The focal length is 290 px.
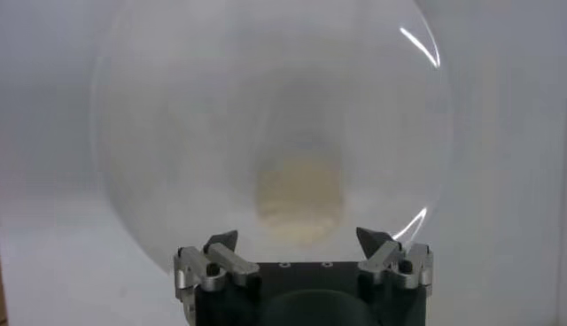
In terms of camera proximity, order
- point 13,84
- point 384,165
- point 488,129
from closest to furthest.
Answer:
point 13,84 < point 384,165 < point 488,129

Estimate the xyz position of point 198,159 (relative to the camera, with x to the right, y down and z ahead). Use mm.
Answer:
(-74, -7, 245)

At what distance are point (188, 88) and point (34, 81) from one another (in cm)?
11.2

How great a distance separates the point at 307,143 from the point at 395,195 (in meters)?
0.10

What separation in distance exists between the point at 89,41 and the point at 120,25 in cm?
3.4

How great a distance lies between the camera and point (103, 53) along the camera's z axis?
21.0 centimetres

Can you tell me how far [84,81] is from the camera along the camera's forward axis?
0.739 ft

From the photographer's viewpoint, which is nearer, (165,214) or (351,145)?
(165,214)

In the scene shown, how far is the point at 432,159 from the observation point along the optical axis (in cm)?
29.2

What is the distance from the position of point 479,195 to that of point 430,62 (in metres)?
0.17

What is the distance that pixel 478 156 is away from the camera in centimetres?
32.4

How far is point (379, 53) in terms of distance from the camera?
0.890ft

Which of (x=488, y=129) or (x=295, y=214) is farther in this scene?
(x=488, y=129)

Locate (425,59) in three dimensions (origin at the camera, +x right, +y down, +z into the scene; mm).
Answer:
(132, -103, 274)

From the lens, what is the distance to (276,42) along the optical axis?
251 millimetres

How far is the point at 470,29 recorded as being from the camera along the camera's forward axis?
0.998ft

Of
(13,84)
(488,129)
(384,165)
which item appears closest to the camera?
(13,84)

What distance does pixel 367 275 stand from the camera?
0.15 meters

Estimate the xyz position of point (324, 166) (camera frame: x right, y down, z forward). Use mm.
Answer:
(36, -2, 275)

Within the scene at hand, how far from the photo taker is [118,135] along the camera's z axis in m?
0.22

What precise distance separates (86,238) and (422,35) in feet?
1.12

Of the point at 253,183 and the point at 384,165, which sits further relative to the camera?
the point at 384,165

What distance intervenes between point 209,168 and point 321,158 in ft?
0.33
